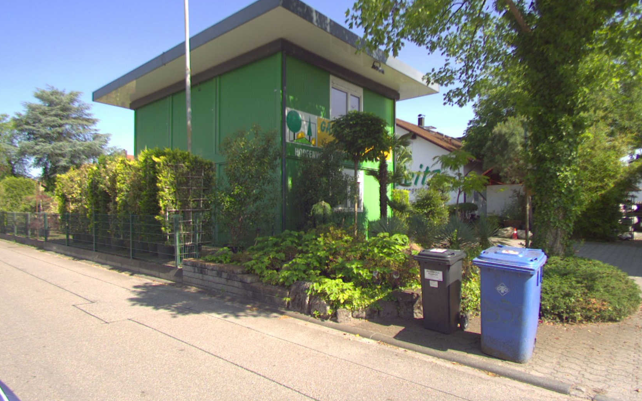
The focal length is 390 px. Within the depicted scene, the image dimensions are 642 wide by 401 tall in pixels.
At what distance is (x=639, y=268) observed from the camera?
10264mm

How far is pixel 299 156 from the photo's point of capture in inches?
423

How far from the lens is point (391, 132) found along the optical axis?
11463 millimetres

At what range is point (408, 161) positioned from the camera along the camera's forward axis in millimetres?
16563

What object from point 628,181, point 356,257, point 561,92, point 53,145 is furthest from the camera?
point 53,145

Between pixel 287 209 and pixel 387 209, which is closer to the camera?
pixel 287 209

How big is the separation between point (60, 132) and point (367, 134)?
5213 cm

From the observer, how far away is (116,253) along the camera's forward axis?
10120 mm

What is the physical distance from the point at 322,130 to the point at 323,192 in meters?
2.79

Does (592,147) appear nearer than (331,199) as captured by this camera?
Yes

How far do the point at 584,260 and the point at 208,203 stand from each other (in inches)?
293

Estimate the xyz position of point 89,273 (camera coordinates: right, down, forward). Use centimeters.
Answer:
(-563, 172, 919)

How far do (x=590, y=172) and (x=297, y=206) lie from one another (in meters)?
6.55

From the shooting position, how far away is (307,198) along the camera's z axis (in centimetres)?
999

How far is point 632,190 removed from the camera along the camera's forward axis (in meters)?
16.4

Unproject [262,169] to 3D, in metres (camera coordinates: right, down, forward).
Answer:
(-1.27, -0.67, 8.38)

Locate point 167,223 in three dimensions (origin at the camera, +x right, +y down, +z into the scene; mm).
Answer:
(-3312, 479, 8229)

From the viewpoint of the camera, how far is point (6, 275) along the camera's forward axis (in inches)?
341

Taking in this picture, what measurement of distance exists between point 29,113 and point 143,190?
174 feet

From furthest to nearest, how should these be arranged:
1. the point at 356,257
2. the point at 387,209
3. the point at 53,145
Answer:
1. the point at 53,145
2. the point at 387,209
3. the point at 356,257

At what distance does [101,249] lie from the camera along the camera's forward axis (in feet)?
36.3

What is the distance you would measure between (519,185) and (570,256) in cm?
1589
